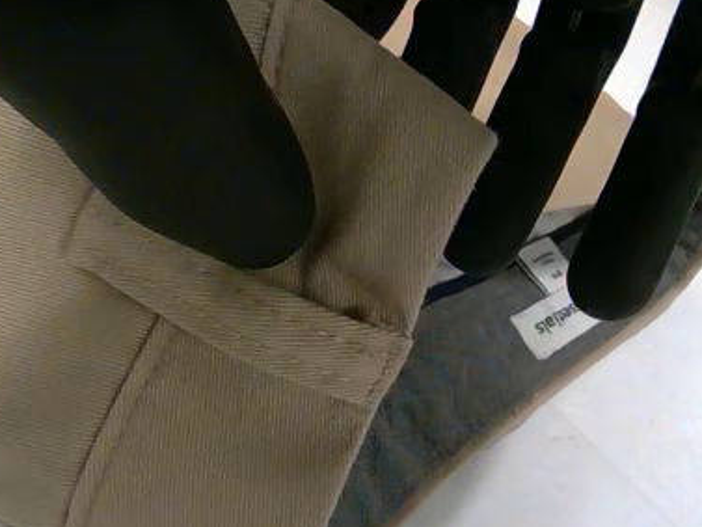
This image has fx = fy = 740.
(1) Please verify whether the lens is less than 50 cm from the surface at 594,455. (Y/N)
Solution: Y.
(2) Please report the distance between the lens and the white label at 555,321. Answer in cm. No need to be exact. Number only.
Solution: 25
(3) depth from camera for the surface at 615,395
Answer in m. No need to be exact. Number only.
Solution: 0.23
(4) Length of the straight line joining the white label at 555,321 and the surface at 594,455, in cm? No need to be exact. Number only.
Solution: 5
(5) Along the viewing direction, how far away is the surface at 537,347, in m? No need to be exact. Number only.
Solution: 0.24
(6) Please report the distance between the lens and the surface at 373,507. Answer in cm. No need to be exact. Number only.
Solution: 18
